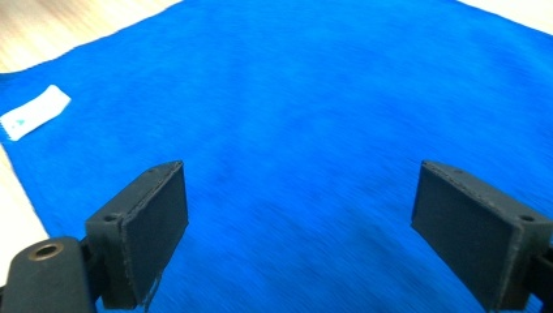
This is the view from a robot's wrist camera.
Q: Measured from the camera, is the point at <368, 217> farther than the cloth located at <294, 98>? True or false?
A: False
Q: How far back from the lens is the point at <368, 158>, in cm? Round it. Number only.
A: 14
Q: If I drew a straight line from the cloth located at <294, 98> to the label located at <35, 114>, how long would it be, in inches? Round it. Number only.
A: 6
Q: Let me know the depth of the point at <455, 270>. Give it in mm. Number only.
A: 75
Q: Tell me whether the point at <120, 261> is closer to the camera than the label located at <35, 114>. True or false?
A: True
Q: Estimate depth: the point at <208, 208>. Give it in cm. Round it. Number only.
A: 13
